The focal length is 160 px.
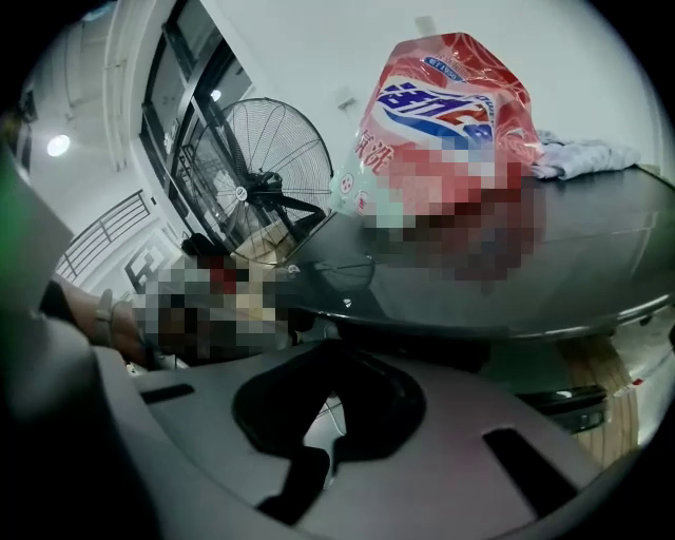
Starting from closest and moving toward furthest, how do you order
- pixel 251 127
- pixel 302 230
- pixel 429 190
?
pixel 429 190
pixel 251 127
pixel 302 230

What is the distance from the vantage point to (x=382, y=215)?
0.454 feet

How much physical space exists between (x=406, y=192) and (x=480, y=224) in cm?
6.3

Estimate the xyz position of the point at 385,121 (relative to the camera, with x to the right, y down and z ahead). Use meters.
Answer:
(0.046, -0.137, 0.118)

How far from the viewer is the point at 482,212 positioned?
0.099 m

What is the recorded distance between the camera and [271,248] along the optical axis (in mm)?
1145

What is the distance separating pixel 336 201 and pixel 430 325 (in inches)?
6.61

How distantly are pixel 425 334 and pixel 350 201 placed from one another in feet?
0.464

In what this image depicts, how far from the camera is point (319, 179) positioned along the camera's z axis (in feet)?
1.923

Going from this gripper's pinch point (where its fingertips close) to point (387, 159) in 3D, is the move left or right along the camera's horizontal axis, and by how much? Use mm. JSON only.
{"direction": "right", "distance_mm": 51}

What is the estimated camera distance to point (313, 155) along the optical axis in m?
0.530

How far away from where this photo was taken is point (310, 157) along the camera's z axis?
54.1 cm

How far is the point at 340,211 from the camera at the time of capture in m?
0.195

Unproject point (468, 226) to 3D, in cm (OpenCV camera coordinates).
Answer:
(11.0, -3.2, 10.9)

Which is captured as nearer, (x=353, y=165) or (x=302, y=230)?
(x=353, y=165)

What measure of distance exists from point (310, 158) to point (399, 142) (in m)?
0.551

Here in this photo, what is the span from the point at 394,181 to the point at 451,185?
0.048m

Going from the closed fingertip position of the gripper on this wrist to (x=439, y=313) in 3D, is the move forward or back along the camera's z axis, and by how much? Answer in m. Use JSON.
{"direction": "back", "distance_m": 0.042}

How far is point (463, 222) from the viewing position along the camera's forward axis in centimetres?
11.7

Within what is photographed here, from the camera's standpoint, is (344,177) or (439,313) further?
(344,177)

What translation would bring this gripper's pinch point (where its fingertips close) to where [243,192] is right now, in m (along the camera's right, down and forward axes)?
(-0.390, -0.359, 0.473)

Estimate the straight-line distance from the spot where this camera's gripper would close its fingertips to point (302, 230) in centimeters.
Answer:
77.8

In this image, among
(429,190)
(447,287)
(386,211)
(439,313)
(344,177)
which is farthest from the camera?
(344,177)

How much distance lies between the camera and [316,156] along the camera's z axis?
0.530m

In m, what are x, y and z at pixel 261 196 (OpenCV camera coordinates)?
(-0.342, -0.306, 0.640)

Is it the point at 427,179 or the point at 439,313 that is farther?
the point at 427,179

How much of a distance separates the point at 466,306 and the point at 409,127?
0.485 ft
